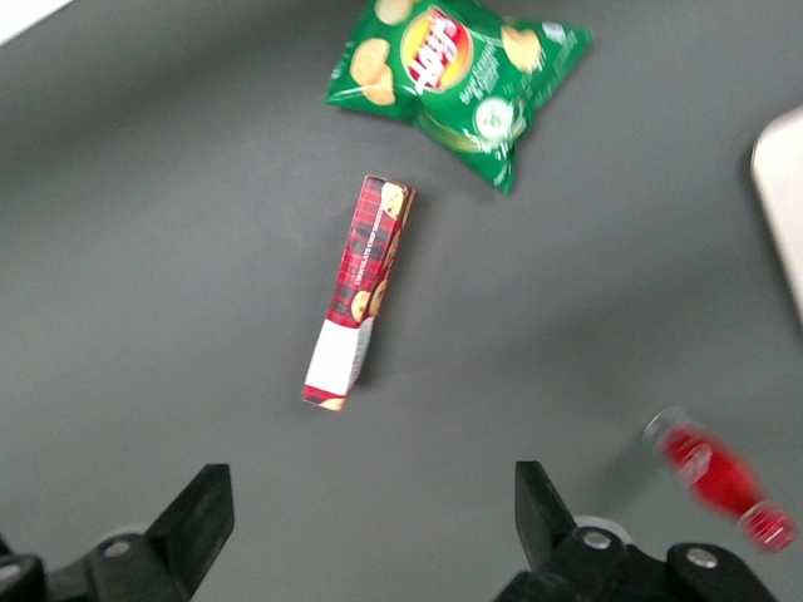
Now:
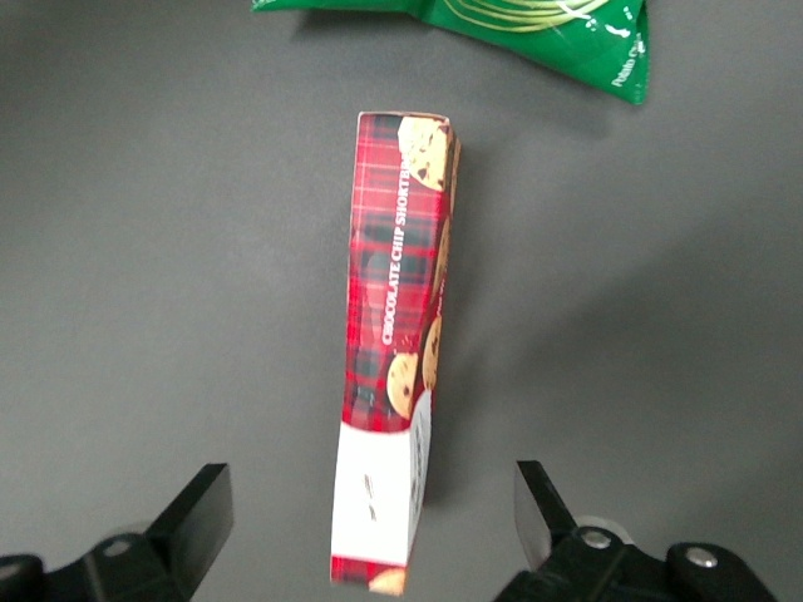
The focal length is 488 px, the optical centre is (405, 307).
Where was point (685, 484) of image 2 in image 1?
[498, 397]
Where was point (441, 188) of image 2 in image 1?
[396, 218]
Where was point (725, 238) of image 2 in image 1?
[540, 270]
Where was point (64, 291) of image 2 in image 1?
[169, 219]
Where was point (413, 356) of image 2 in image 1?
[368, 293]
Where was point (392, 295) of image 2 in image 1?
[363, 262]
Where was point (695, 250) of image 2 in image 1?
[525, 273]
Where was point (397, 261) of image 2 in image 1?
[369, 247]
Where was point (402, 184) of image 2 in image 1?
[379, 213]
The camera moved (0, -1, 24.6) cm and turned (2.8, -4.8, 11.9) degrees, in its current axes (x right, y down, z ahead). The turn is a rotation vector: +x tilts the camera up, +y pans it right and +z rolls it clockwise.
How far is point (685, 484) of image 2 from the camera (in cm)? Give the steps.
Match in image 1: (498, 397)
Lens distortion: small
Without the rotation = (498, 397) rotated by (-2.8, 4.8, -11.9) degrees = (562, 398)
Disparity in x = 562 - 685 = -123 px
Pixels from centre = 562 - 405 = 157 px
Depth = (focal length * move right - pixels from centre * move ahead) / disparity = (488 * 0 - 157 * 24.6) / (-123) = (0 - 3862.2) / (-123) = -3862.2 / (-123) = 31.4 cm
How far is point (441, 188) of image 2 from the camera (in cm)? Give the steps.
Match in image 1: (396, 218)
Lens distortion: small
Without the rotation = (396, 218) rotated by (-2.8, 4.8, -11.9) degrees = (421, 242)
Disparity in y = 242 - 188 = 54 px
Pixels from centre = 242 - 307 = -65 px
Depth = (focal length * move down - pixels from centre * move ahead) / disparity = (488 * (-1) - (-65) * 24.6) / 54 = (-488 - (-1599)) / 54 = 1111 / 54 = 20.6 cm
